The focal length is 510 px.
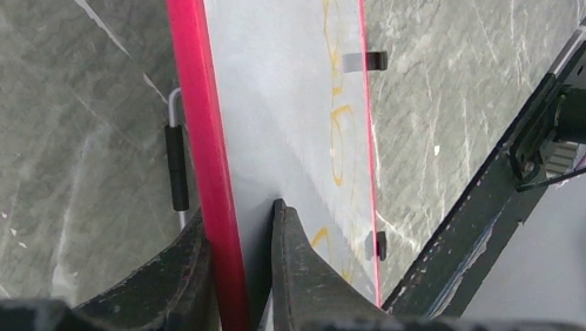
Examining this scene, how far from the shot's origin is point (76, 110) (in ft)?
0.87

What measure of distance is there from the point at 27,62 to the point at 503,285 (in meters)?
0.57

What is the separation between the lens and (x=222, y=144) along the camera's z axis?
0.344 ft

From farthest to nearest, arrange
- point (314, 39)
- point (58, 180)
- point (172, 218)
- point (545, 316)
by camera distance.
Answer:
point (545, 316) → point (172, 218) → point (58, 180) → point (314, 39)

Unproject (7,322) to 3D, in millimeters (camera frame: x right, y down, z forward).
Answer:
(-19, 10, 32)

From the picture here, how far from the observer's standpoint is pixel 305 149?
177 mm

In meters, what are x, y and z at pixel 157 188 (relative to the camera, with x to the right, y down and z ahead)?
(-0.082, 0.014, 0.305)

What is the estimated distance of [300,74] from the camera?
0.17 meters

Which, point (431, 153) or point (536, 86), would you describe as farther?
point (536, 86)

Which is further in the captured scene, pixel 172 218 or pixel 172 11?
pixel 172 218

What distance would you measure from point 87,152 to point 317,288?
0.22 metres

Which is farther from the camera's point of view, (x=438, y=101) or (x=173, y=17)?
(x=438, y=101)

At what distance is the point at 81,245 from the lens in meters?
0.28

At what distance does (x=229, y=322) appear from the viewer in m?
0.11

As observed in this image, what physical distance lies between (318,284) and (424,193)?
415mm

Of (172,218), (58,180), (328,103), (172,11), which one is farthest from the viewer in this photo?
(172,218)

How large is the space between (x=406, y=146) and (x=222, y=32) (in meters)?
0.36

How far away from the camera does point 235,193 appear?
111 mm

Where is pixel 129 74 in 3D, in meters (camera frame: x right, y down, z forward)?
(-0.091, -0.051, 0.278)

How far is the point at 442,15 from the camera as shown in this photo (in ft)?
1.45

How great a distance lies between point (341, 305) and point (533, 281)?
693 millimetres

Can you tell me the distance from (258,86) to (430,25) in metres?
0.35

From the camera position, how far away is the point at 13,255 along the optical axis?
0.26 metres
